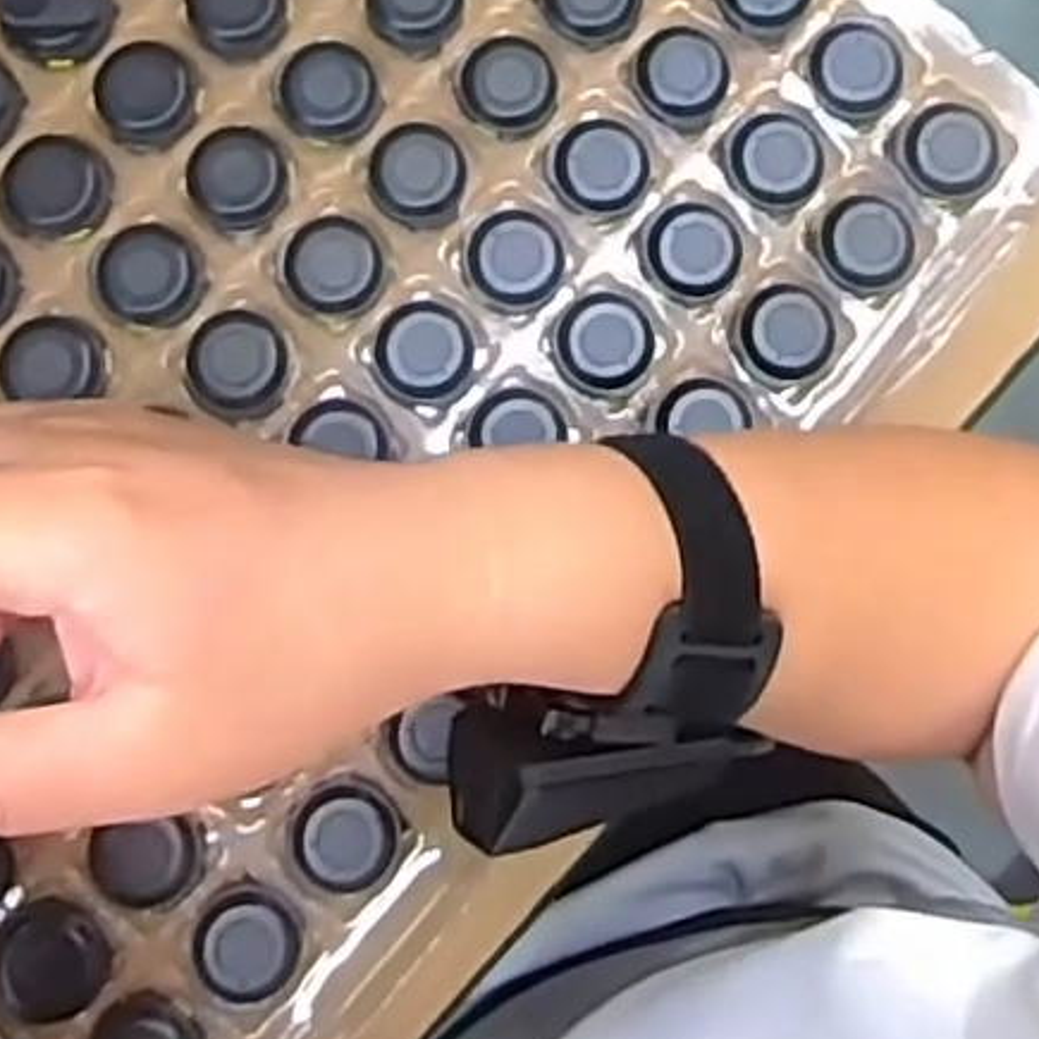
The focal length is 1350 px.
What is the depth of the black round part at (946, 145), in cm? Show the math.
Endpoints: (902, 150), (1001, 150)
Physical size ≈ 2.9 cm
Apparent size = 1001 − 902 = 99 px
Depth = focal length × physical size ÷ apparent size = 1350 × 2.9 ÷ 99 = 39.5 cm
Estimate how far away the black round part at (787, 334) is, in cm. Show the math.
Endpoints: (738, 334), (836, 334)
Physical size ≈ 2.8 cm
Apparent size = 836 − 738 = 98 px
Depth = focal length × physical size ÷ apparent size = 1350 × 2.8 ÷ 98 = 38.6 cm
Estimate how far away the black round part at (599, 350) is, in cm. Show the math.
Endpoints: (605, 293), (605, 394)
Physical size ≈ 2.9 cm
Apparent size = 394 − 293 = 101 px
Depth = focal length × physical size ÷ apparent size = 1350 × 2.9 ÷ 101 = 38.8 cm
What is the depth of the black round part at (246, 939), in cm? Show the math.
Endpoints: (246, 888), (246, 1004)
Physical size ≈ 3.1 cm
Apparent size = 1004 − 888 = 116 px
Depth = focal length × physical size ÷ apparent size = 1350 × 3.1 ÷ 116 = 36.1 cm
